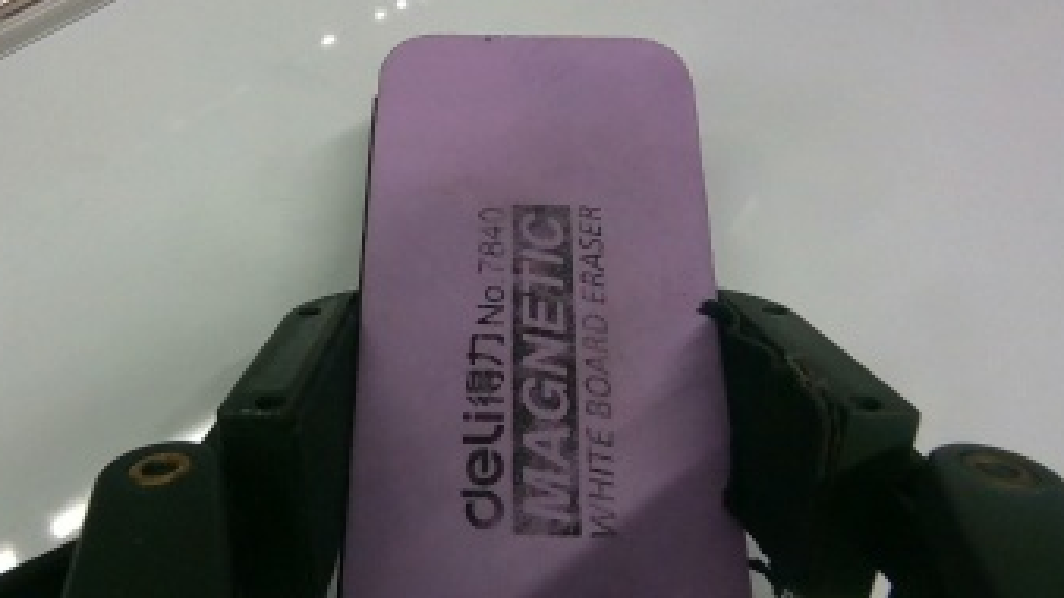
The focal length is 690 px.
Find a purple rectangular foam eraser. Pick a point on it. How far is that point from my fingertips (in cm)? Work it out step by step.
Where the fingertips would meet: at (527, 366), depth ≈ 11.4 cm
Purple rectangular foam eraser: at (546, 549), depth ≈ 7.8 cm
Ahead = object depth - fingertip depth = 7.8 - 11.4 = -3.6 cm
Right of the fingertips ≈ -0.1 cm
Down from the fingertips ≈ 1.8 cm
Distance = sqrt(ahead^2 + right^2 + down^2) = sqrt((-3.6)^2 + (-0.1)^2 + 1.8^2) = 4.0 cm
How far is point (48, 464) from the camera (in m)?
0.119
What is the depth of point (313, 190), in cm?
13.6
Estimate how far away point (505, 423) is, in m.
0.082
